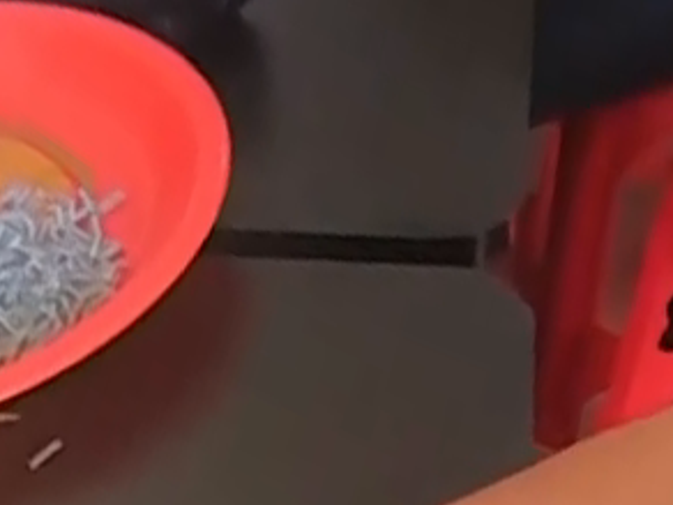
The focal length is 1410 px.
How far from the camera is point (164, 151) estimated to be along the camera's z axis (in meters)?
0.495

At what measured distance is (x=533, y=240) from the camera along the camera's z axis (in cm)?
126.4

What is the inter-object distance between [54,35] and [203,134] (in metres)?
0.088

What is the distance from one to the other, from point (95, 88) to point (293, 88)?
160 mm

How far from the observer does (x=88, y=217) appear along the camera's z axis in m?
0.492

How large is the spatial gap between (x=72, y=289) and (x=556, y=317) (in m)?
0.930

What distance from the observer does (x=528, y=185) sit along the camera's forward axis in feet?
3.817

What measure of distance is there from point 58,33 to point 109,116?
0.142ft

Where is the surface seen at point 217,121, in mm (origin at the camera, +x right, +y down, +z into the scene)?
(-41, -45, 490)

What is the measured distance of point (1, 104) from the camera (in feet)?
1.749

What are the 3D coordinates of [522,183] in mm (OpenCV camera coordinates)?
(151, -56, 1150)

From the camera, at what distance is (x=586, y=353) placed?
4.554 ft

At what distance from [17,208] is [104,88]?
0.060m

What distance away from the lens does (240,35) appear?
645mm

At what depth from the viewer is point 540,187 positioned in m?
1.188

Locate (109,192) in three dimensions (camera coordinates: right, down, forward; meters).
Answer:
(-0.081, -0.021, 0.502)

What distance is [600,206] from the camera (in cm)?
122.4
